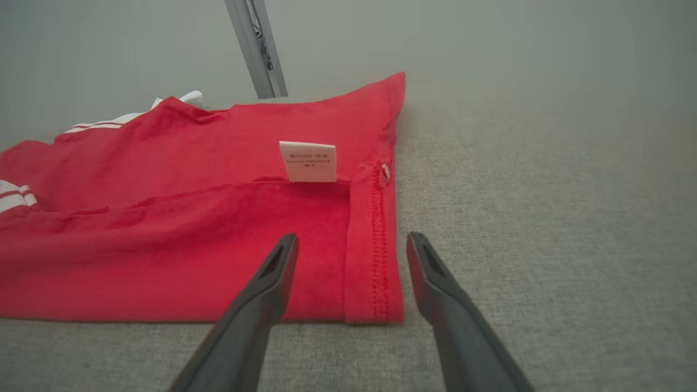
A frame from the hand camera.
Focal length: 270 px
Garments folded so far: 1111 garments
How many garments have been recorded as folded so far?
A total of 1111 garments have been folded so far.
Can you tell how far the white label at <309, 161> is from the camera in meters?
0.130 metres
How much is the width of the white label at <309, 161> in meters?
0.025 metres
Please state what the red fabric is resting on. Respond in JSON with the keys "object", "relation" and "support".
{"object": "red fabric", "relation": "on", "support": "grey surface"}
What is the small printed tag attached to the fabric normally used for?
Such a tag is normally used to provide information about the item, such as its size, brand or care instructions.
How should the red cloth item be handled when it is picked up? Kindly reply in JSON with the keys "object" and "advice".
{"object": "red cloth item", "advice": "Grasp the fabric gently at an edge and lift it slowly, avoiding pulling on the tag."}
